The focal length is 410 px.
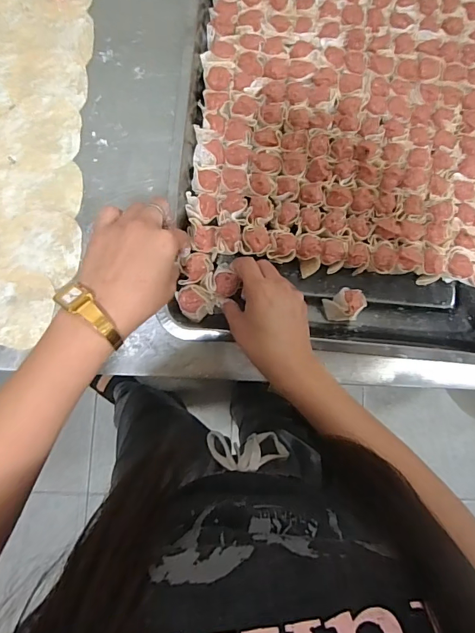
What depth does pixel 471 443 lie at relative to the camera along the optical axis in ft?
4.223

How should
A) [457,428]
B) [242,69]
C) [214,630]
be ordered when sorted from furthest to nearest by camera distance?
1. [457,428]
2. [242,69]
3. [214,630]

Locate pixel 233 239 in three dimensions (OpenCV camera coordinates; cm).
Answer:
(-0.2, -8.2, 42.5)

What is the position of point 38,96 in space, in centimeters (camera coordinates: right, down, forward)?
(-21.9, -24.6, 45.4)

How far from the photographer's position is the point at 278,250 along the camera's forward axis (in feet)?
1.423

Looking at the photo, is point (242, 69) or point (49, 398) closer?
point (49, 398)

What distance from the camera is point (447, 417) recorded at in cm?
129.5

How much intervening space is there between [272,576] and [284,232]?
0.323m

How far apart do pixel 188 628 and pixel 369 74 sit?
50.0 centimetres

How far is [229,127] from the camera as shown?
1.419ft

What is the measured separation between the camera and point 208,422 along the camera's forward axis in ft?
4.095

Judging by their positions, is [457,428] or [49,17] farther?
[457,428]

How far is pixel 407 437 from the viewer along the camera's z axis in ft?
3.986

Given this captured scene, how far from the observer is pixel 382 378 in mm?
467

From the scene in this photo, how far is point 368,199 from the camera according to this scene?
1.424ft

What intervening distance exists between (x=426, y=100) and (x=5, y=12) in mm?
483

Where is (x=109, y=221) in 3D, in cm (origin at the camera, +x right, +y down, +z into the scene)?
(-10.6, -8.2, 34.9)

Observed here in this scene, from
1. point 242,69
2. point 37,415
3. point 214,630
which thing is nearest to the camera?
point 214,630

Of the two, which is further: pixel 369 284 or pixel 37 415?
pixel 369 284

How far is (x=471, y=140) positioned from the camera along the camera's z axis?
431 millimetres

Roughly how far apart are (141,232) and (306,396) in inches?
7.57

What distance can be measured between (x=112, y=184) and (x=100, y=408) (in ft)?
3.031

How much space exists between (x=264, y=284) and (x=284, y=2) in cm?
32.6
